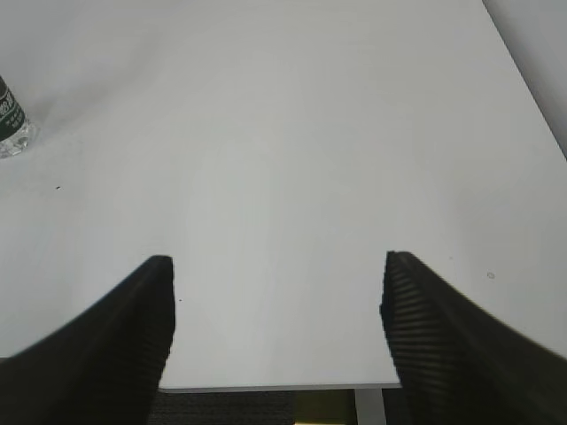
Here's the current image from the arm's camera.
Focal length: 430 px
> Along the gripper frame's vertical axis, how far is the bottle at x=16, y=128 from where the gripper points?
down 1.6 inches
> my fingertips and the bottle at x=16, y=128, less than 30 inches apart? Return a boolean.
true
